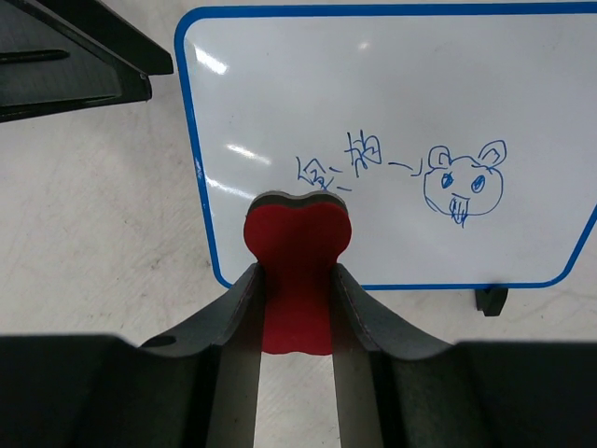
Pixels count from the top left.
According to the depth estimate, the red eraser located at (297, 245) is 135 mm from the camera.
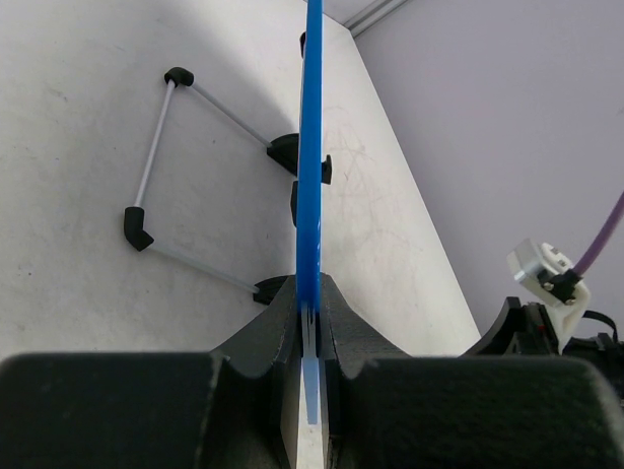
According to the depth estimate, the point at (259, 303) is 288 mm from the camera.
